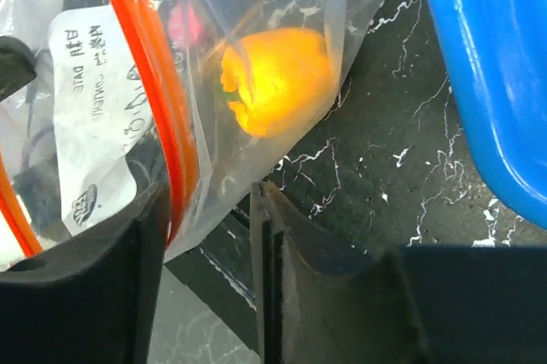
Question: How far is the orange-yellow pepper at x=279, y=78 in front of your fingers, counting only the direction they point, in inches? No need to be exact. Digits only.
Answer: 5

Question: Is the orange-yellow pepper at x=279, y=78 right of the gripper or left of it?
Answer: right

